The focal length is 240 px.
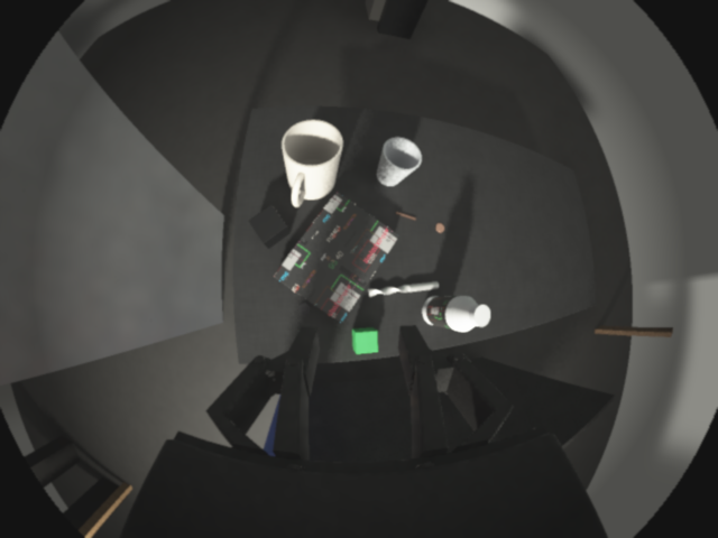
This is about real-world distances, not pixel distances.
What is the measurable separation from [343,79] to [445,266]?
1583mm

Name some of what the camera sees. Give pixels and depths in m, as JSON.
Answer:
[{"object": "mug", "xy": [311, 150], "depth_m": 0.381}, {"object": "box", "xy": [337, 257], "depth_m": 0.371}, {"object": "bottle", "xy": [456, 313], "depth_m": 0.321}, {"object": "cube", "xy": [365, 340], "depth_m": 0.363}, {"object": "cup", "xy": [399, 157], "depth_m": 0.406}]

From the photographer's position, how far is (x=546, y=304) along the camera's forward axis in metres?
0.491

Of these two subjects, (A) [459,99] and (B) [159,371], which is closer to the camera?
(B) [159,371]

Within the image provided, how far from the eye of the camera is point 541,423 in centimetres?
46.9

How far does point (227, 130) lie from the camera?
43.67 inches

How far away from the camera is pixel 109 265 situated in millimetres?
314

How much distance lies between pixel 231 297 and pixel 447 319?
40.49 inches

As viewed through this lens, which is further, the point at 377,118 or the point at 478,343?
the point at 478,343

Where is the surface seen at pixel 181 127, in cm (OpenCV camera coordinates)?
(-115.3, -92.0, 105.1)

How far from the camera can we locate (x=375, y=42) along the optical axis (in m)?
1.400

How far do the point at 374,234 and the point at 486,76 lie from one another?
101.21 inches

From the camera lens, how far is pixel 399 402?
0.825m

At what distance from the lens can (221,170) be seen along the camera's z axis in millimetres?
1085

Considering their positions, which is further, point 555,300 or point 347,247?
point 555,300

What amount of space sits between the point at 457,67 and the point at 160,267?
2596mm

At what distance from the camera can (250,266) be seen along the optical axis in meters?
0.375

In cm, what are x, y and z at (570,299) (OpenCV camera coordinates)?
(63.6, 9.3, 51.7)
